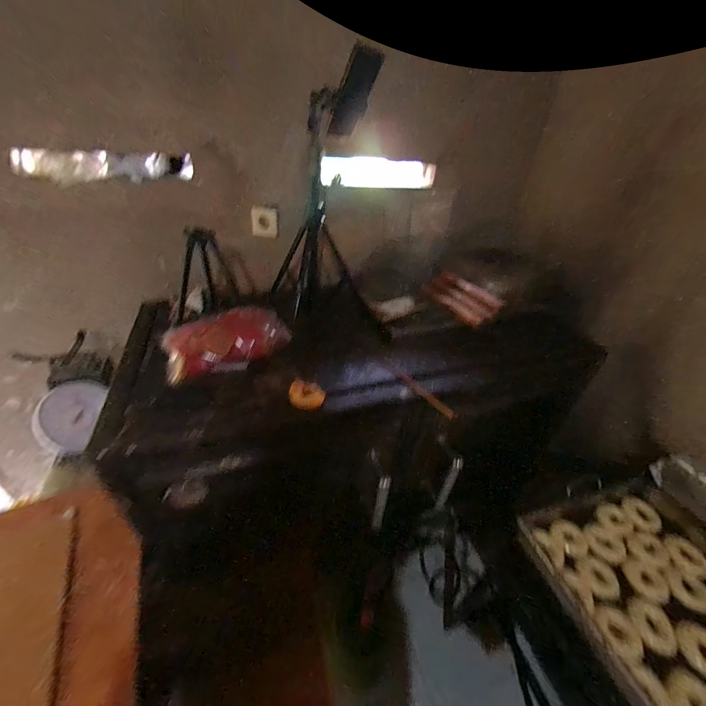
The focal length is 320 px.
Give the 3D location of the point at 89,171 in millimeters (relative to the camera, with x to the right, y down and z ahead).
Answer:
(-661, -455, 800)

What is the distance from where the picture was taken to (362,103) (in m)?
0.700

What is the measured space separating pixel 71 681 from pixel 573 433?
127.6cm

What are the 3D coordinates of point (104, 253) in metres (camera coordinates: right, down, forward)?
(-0.781, -0.313, 1.002)

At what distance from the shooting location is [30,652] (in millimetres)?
571

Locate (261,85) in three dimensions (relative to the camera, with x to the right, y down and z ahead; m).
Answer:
(-0.248, -0.725, 0.864)

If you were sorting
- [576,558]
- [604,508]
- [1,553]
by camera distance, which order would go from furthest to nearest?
1. [604,508]
2. [576,558]
3. [1,553]

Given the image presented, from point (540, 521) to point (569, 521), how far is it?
8.1 centimetres

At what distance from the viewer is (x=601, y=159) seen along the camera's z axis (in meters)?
0.954

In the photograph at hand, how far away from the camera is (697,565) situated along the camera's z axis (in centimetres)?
84.0

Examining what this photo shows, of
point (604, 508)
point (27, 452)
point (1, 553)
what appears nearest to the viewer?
point (1, 553)

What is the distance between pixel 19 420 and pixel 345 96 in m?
1.497

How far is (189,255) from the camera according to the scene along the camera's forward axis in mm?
720

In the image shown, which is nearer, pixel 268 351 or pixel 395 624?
pixel 268 351

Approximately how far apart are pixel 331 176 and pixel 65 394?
3.283ft

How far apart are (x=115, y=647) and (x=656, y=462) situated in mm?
1410

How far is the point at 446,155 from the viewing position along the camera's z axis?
1.093 metres

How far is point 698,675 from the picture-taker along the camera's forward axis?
662 millimetres

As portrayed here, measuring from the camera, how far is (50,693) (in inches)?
21.28

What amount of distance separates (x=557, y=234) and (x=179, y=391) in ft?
4.031

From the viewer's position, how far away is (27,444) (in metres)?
1.204

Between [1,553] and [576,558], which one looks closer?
[1,553]

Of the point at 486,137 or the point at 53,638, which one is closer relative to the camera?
the point at 53,638
